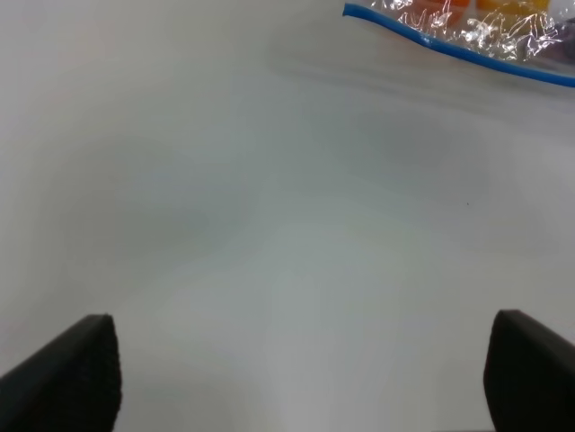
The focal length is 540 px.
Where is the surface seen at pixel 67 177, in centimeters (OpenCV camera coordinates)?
(-17.9, -3.3, 43.8)

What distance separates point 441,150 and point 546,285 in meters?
0.14

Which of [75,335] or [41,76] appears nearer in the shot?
[75,335]

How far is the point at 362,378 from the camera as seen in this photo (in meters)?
0.36

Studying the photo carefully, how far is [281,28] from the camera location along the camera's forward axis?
55.1 cm

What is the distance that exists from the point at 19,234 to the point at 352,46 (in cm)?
34.5

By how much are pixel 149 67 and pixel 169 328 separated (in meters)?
0.26

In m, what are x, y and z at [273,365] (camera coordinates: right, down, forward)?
(-0.012, 0.097, 0.361)

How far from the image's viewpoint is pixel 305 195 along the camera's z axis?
0.44m

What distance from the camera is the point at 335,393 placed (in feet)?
1.16

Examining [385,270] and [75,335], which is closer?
[75,335]

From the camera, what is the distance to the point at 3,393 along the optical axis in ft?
0.29

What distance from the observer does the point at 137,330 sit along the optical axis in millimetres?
370

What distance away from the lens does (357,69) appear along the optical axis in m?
0.52

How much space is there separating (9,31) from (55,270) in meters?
0.27

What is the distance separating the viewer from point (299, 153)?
46.5 centimetres

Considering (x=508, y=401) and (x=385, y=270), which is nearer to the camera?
(x=508, y=401)

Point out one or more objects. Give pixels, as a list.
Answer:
- bag (476,31)
